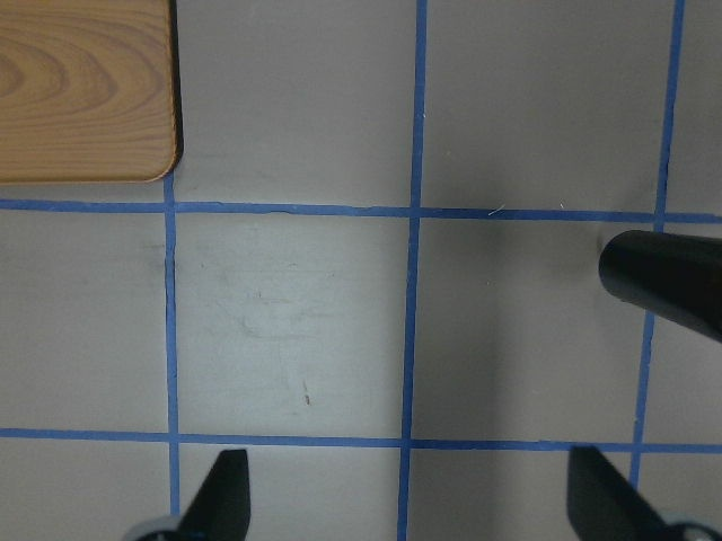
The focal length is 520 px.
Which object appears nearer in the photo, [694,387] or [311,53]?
[311,53]

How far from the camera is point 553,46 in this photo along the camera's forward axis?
0.494 meters

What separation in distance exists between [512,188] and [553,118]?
0.076 metres

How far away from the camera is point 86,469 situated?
1.794 ft

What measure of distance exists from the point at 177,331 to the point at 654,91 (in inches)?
20.61

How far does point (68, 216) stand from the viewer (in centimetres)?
51.4

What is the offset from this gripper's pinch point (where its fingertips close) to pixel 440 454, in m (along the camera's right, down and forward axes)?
(0.066, 0.135, 0.383)

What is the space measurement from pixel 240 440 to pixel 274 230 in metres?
0.222

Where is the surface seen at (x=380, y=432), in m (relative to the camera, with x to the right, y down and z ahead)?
(0.015, 0.169, 0.541)

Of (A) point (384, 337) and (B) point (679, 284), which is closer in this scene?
(B) point (679, 284)

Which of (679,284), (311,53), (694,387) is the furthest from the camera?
(694,387)

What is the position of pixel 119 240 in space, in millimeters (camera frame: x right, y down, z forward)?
(-245, -29, 517)

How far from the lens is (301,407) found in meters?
0.538

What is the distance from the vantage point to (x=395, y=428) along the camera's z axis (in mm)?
540

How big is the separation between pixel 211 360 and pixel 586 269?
1.273 ft

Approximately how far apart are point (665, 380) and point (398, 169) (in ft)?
1.139

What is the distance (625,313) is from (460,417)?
19.7 cm

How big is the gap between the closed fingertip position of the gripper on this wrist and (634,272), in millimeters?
328

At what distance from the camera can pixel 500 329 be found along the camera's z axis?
0.527m

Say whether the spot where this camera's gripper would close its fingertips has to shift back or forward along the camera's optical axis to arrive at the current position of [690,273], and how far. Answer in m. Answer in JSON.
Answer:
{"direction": "forward", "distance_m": 0.190}

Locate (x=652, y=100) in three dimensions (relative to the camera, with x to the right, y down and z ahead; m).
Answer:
(0.275, -0.162, 0.500)

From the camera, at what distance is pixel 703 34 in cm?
49.2

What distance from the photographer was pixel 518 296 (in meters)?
0.523

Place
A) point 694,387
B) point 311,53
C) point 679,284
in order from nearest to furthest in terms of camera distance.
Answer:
1. point 679,284
2. point 311,53
3. point 694,387

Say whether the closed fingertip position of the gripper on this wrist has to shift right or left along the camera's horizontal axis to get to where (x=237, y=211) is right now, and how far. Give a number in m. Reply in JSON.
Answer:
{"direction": "left", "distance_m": 0.138}

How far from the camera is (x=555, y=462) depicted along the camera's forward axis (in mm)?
545

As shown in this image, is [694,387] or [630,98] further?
[694,387]
